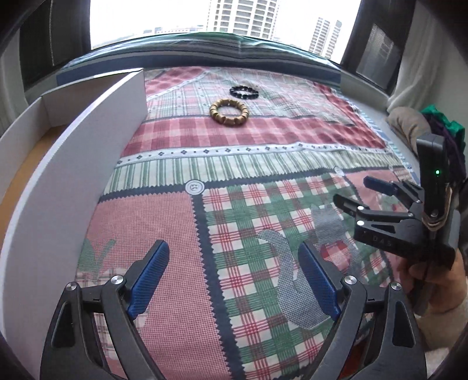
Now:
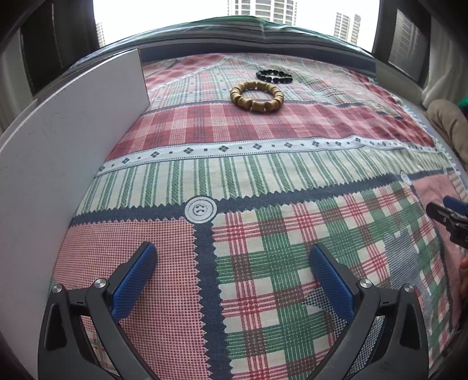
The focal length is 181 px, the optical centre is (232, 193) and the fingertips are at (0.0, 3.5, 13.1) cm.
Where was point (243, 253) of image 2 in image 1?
[220, 209]
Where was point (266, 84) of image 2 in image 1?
[236, 101]
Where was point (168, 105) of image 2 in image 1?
[163, 116]
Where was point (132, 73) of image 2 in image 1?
[138, 90]
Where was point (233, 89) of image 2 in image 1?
[212, 106]
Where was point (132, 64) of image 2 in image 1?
[138, 84]
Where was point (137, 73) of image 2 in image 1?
[141, 91]
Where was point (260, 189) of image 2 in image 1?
[229, 176]
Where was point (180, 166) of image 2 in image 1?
[180, 162]
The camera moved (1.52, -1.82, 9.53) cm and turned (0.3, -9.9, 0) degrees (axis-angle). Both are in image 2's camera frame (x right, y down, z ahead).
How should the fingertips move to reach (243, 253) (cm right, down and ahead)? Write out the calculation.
Match in image 1: (220, 209)
Lens distortion: small
Without the rotation = (220, 209) rotated by (-0.3, 9.9, 0) degrees = (251, 210)
Parallax in y = 210 - 253 = -43 px
Pixels from centre = 210 - 193 = 17 px
Depth = (focal length * move down - pixels from centre * move ahead) / parallax = (181 * (-1.82) - 17 * 9.53) / (-43) = (-329.42 - 162.01) / (-43) = -491.43 / (-43) = 11.4 cm
Right of the camera = (x - centre x) * depth / focal length = (243 - 232) * 11.4 / 181 = 0.7 cm
Down from the camera = (y - centre y) * depth / focal length = (253 - 193) * 11.4 / 181 = 3.8 cm
Offset = (right, down, depth) - fingertips = (0.7, 3.8, 11.4) - (0.0, 3.5, 13.1) = (0.7, 0.3, -1.7) cm
Is that point where the fingertips would close? yes
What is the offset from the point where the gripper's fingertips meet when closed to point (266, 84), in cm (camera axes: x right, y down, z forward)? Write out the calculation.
Match in image 1: (236, 101)
Lens distortion: too large to triangulate
Estimated depth ≈ 24.8 cm
Right of the camera ≈ 5.4 cm
Down from the camera ≈ -17.5 cm
Offset = (right, down, depth) - fingertips = (5.4, -17.5, 24.8) - (0.0, 3.5, 13.1) = (5.4, -21.0, 11.7) cm
Is that point where the fingertips would close? no
